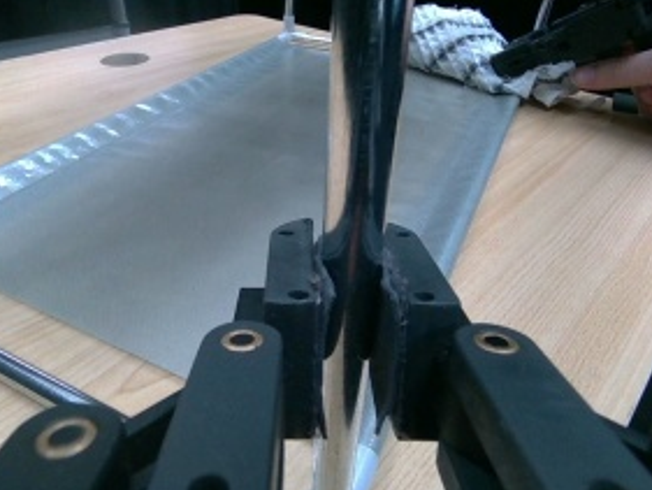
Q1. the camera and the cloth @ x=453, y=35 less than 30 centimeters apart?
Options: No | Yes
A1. No

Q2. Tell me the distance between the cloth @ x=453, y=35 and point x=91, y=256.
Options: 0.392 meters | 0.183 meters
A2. 0.392 meters

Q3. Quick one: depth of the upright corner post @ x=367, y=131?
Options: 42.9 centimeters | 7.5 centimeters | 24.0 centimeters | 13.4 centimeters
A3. 7.5 centimeters

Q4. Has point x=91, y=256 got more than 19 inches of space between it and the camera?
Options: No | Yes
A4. No

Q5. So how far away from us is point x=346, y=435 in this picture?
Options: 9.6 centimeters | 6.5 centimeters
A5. 9.6 centimeters

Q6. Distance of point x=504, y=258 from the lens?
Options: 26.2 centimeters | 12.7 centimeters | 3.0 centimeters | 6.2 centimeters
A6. 26.2 centimeters

